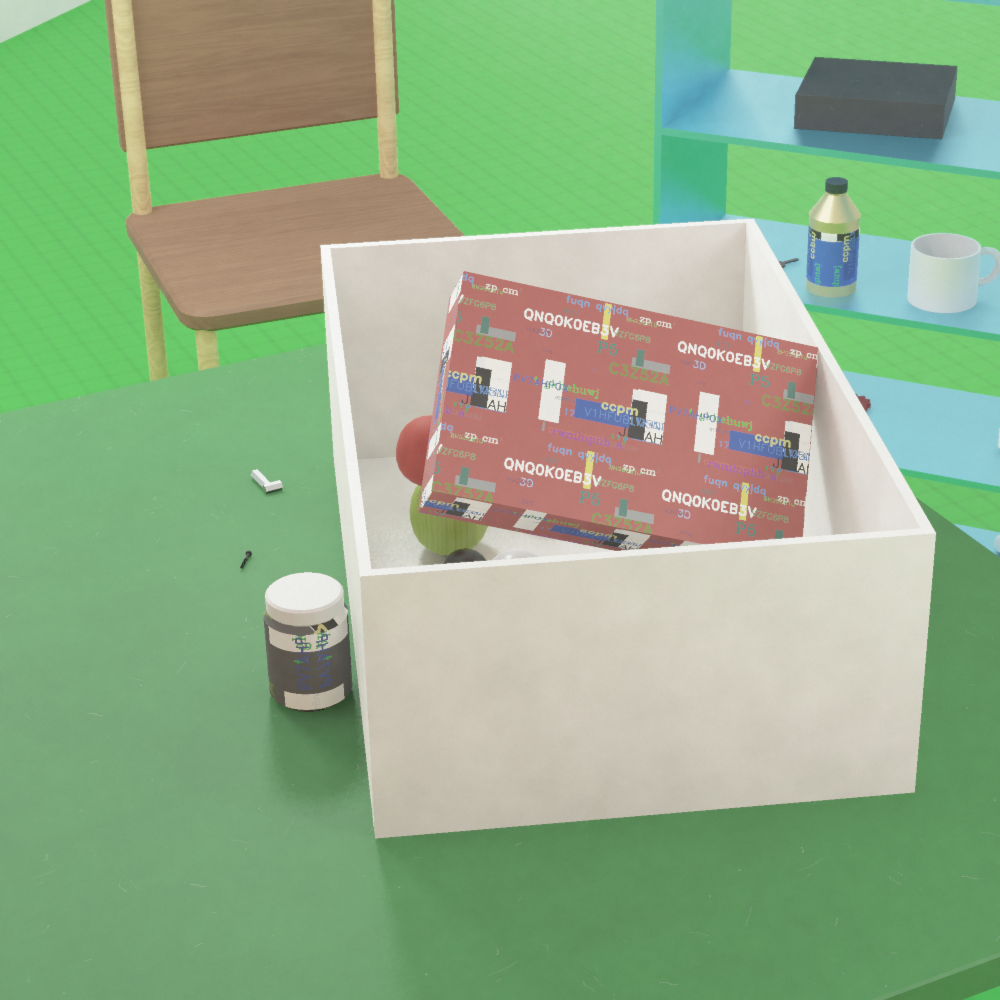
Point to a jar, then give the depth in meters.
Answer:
(307, 642), 1.752 meters

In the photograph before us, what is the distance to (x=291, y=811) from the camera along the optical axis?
167.4 cm

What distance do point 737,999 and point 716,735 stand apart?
0.218m

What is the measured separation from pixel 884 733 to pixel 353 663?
0.448 m

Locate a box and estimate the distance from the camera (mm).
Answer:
(615,422), 1783 mm

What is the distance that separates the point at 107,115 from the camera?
513.2cm

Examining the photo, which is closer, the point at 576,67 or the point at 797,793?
the point at 797,793

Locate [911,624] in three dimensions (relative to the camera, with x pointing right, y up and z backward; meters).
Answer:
(0.292, -0.088, -1.608)

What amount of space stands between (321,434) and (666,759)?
695 mm

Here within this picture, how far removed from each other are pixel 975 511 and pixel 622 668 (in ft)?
6.369

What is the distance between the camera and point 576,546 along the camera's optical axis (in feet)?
6.582

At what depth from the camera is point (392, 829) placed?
1.641 meters

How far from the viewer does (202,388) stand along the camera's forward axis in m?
2.313

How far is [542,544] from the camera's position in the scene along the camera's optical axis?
79.15 inches

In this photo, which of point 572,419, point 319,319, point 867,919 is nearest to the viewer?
point 867,919

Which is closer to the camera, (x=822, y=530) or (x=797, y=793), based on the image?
(x=797, y=793)

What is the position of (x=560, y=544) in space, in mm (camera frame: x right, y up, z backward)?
(54, -39, -2010)

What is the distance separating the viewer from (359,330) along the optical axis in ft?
6.884

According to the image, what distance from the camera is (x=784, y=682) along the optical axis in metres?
1.620
